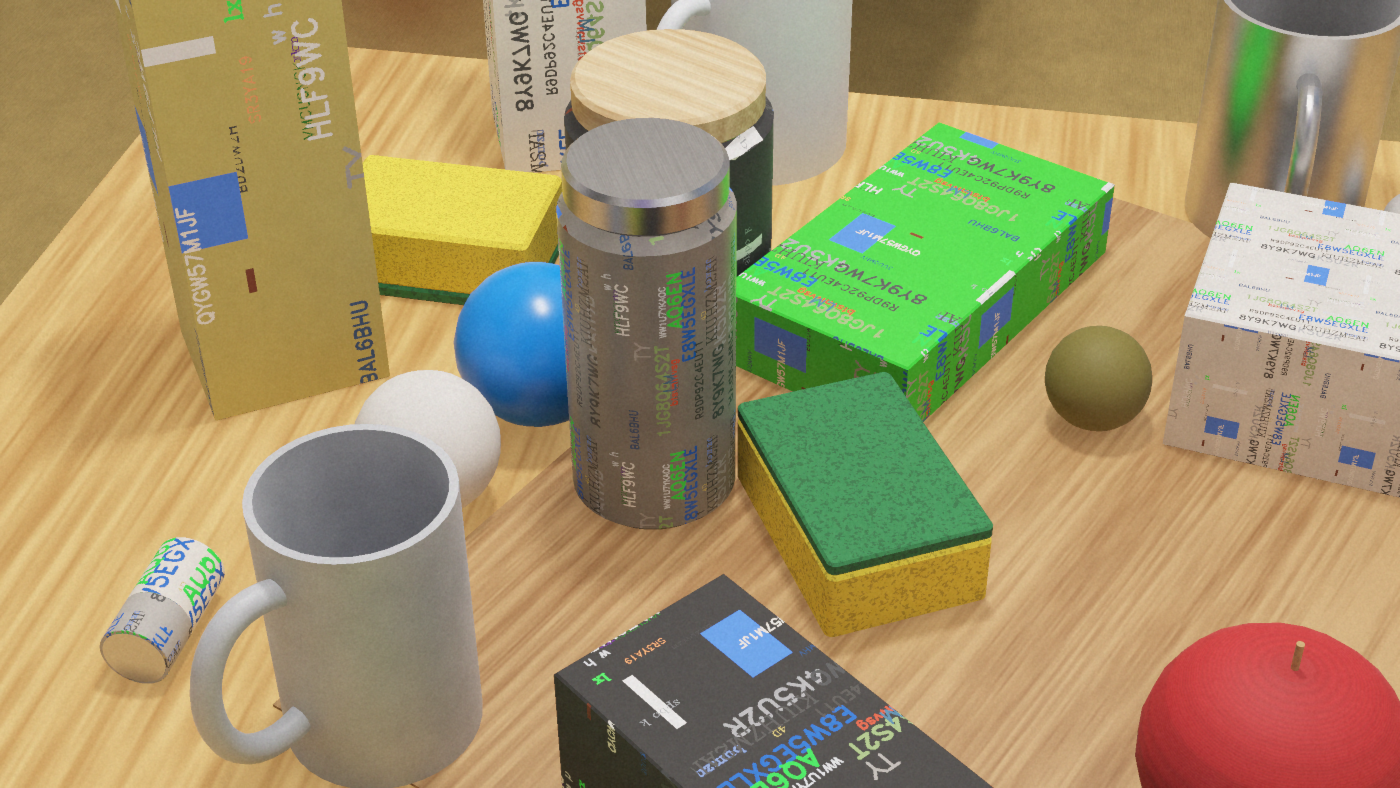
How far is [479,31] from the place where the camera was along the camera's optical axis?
8.236ft

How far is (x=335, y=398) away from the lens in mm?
843

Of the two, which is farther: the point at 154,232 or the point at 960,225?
the point at 154,232

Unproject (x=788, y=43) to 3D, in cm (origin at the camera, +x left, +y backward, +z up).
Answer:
(-4.1, -92.6, 16.2)

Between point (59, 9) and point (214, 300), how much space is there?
1.931 metres

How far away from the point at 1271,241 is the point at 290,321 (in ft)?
1.309

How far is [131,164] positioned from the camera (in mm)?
992

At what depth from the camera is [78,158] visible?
227.7cm

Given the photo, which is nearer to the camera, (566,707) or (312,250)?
(566,707)

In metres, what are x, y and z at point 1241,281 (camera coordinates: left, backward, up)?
(-0.213, -0.789, 0.044)

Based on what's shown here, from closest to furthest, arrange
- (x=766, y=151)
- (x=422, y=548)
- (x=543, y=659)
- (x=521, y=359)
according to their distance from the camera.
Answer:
(x=422, y=548) < (x=543, y=659) < (x=521, y=359) < (x=766, y=151)

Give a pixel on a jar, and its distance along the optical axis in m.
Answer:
[649, 320], 0.706 m

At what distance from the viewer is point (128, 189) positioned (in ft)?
3.196

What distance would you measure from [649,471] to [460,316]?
112 millimetres

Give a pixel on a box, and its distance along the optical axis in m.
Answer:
[921, 269], 0.846 m

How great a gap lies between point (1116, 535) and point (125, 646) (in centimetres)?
36.8

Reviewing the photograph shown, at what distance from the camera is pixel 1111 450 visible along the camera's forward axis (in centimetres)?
81.0

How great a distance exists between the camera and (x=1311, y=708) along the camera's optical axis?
595mm

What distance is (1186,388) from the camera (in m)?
0.791
